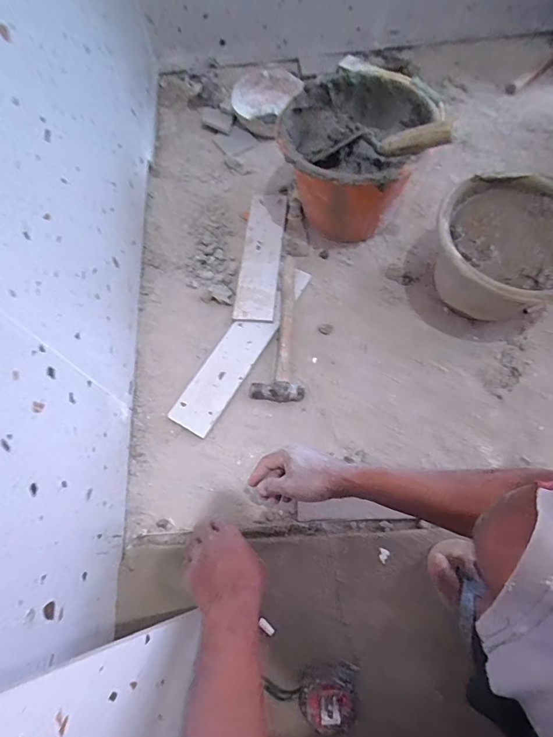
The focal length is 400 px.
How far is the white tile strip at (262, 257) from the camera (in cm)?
82.7
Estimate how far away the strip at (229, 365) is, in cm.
75.8
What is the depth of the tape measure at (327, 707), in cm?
50.3
